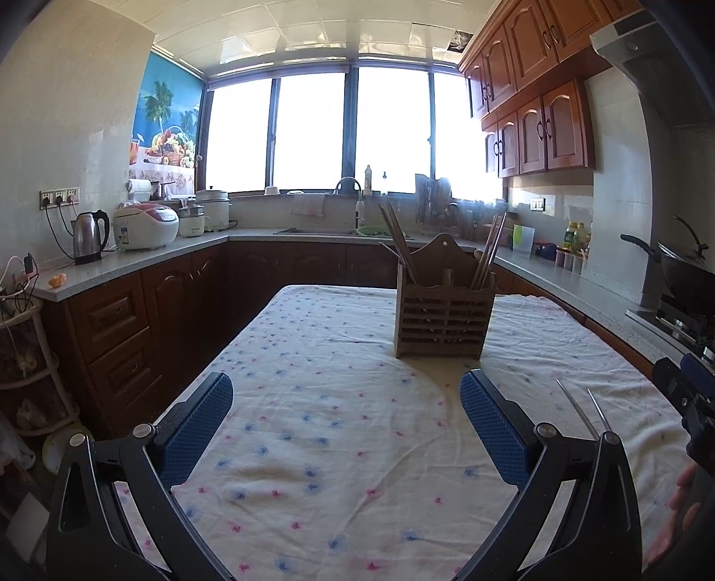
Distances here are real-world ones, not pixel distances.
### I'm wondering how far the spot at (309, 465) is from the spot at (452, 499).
Looks like 0.13 m.

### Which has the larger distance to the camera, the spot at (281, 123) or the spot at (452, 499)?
Looks like the spot at (281, 123).

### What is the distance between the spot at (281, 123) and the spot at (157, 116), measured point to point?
About 1.06 m apart.

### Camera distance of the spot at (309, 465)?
Its depth is about 0.21 m.

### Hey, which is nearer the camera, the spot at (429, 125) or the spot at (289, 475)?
The spot at (289, 475), I think.

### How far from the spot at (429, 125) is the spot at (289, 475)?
The distance is about 2.38 m.

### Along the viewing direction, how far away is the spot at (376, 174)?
Approximately 1.98 m.

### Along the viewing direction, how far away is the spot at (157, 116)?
Looks like 1.36 m.

